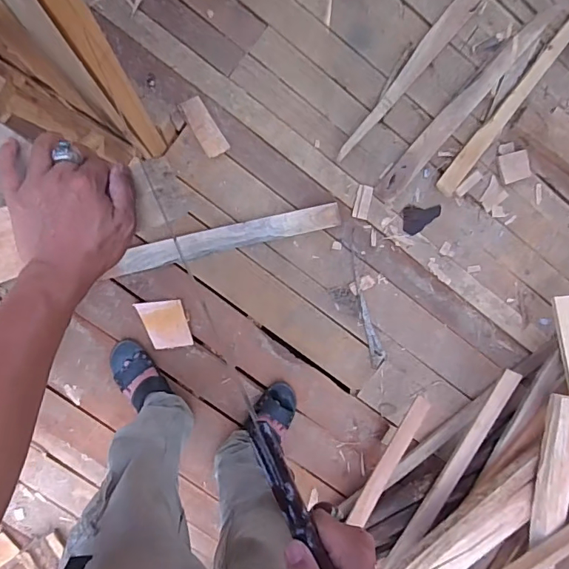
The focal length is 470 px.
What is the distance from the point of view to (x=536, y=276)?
129.3cm

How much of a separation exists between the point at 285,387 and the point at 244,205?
479 millimetres

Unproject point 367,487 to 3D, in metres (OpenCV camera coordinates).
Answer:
(0.203, 0.499, 1.121)

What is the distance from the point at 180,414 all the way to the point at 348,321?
0.487 metres

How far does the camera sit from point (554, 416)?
3.481ft

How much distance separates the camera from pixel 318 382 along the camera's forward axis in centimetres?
123.6

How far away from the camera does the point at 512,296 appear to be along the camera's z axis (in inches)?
50.97

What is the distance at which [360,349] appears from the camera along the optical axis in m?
1.243

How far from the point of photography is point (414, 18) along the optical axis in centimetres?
123.5

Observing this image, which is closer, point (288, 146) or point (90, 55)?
point (90, 55)

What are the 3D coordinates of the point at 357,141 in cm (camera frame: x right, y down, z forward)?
(18.7, -36.5, 122.7)

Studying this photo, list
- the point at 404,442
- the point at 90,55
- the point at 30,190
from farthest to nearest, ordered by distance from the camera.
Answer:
1. the point at 404,442
2. the point at 90,55
3. the point at 30,190

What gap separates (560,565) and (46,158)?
1309 mm

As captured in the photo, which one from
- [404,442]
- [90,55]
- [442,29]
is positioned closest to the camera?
[90,55]

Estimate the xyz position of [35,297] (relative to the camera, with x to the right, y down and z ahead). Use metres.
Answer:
(-0.188, 0.011, 0.358)

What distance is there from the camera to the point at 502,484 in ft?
3.510

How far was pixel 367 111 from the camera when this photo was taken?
1.225 m

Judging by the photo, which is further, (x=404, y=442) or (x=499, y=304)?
(x=499, y=304)

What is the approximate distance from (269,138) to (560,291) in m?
0.899

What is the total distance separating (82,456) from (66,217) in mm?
1002

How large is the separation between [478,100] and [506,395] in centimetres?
76.8

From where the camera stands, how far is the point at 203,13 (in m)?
1.194
